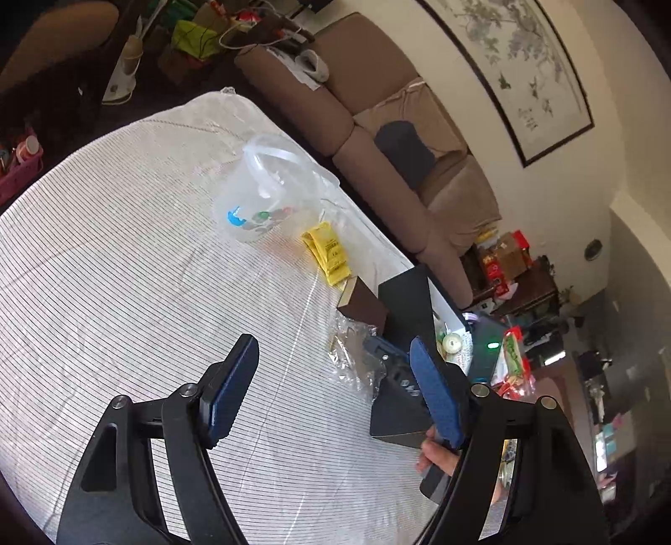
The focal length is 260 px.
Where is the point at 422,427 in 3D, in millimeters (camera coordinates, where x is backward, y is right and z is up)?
(-287, 120, -211)

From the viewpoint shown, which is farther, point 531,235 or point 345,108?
point 531,235

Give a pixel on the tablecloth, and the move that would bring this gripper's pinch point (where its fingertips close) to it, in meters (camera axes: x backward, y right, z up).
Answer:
(126,273), offset (-0.057, -0.195, 0.032)

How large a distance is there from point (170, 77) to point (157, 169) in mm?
1114

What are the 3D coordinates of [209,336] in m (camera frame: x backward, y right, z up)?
(-0.234, -0.124, -0.066)

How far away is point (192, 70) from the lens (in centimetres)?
78.2

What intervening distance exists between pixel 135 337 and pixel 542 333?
3.70 metres

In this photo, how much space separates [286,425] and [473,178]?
5.842 feet

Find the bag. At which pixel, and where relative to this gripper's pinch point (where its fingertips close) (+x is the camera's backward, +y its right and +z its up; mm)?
[352,361], offset (-223, 28, -94)

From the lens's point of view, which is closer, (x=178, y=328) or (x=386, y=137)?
(x=178, y=328)

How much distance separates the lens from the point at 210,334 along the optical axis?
0.24m

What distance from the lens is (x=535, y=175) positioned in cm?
160.0

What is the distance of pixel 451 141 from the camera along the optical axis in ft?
4.42

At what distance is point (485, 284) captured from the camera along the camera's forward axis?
1.54 m

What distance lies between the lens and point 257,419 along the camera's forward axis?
229 millimetres

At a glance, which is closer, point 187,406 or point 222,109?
point 187,406

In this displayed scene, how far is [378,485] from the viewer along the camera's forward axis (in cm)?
29.1

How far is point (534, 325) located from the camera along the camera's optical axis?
232.8 cm

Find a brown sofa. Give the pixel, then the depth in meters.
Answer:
(378,138), 1.246 meters

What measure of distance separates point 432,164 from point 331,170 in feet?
2.28
